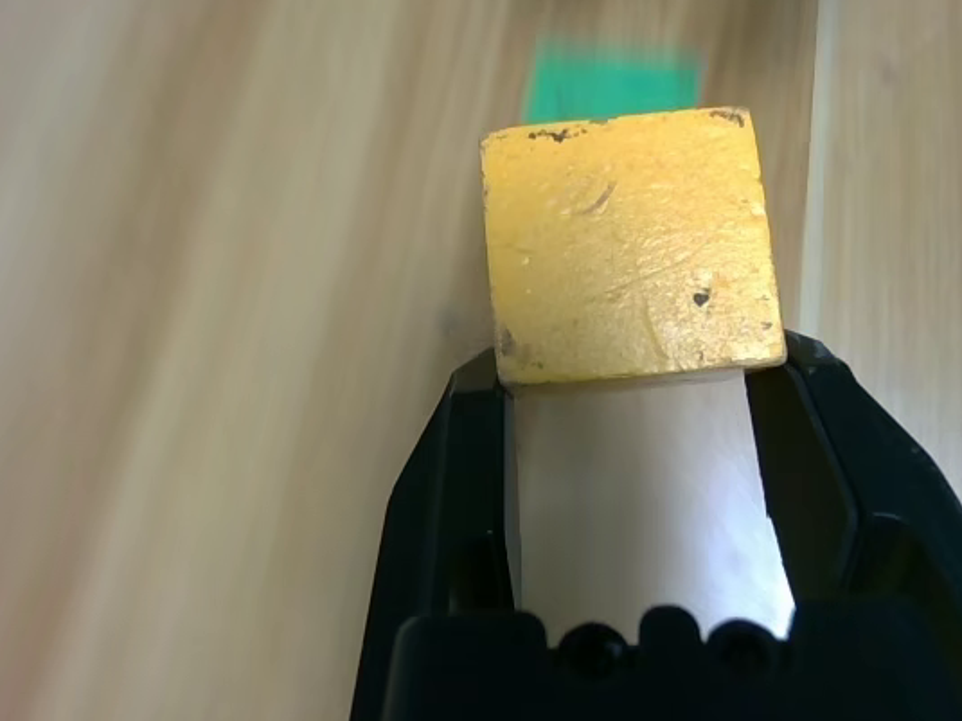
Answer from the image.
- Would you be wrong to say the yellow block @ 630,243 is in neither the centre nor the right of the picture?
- Yes.
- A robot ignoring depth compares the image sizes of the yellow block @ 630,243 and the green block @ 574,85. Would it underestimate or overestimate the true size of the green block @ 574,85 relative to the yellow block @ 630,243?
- Underestimate.
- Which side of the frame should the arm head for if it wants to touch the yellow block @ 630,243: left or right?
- Right.
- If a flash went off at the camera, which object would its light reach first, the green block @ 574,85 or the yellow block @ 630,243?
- The yellow block.
